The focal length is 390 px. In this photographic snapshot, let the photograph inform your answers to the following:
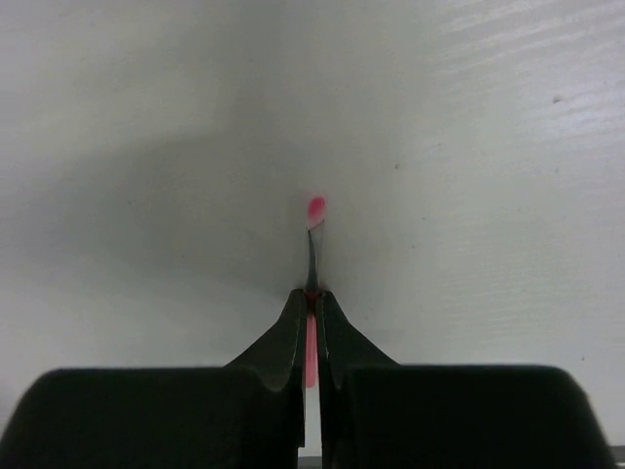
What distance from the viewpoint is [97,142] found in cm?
11.3

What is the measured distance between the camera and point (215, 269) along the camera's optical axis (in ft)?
0.47

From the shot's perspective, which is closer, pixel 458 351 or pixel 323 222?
pixel 323 222

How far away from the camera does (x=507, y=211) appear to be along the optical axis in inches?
4.57

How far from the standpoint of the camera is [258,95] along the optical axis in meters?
0.10

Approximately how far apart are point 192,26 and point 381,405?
0.312ft

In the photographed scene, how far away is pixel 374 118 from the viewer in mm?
102

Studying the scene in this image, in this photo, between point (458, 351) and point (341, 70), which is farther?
point (458, 351)

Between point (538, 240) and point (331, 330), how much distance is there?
0.07m

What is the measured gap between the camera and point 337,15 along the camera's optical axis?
0.287ft

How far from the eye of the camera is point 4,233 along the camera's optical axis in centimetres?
13.9

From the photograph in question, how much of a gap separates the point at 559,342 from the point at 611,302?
0.03 metres

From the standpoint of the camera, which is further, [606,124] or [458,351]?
[458,351]

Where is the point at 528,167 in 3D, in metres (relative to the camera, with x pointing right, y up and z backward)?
(0.059, 0.020, -0.107)

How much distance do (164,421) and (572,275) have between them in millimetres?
140

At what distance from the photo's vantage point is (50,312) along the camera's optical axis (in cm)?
16.7

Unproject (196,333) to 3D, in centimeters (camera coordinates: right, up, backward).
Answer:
(-5.4, -4.1, -16.8)
